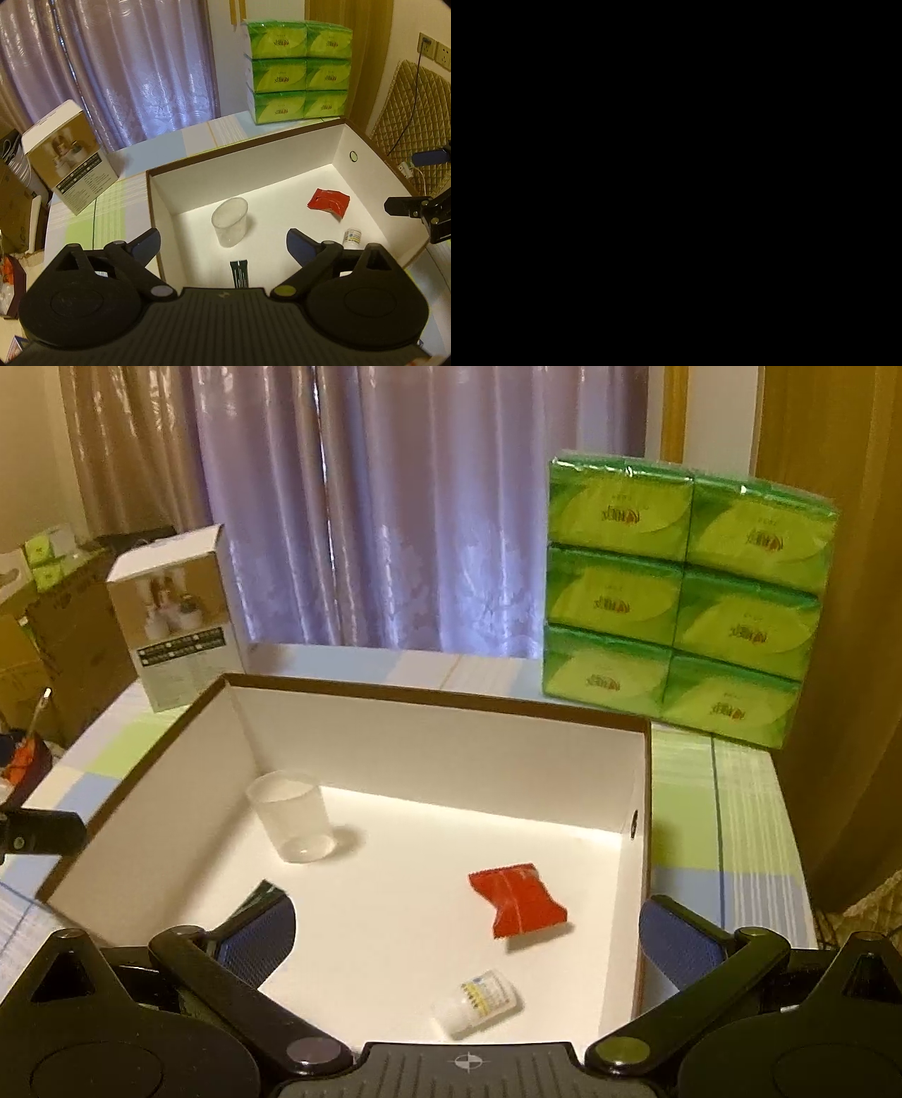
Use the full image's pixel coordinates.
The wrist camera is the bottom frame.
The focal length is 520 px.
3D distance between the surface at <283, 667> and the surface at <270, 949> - 56.0 cm
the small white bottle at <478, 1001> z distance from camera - 27.4 cm
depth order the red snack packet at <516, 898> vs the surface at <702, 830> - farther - the surface at <702, 830>
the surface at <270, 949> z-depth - 10.5 cm
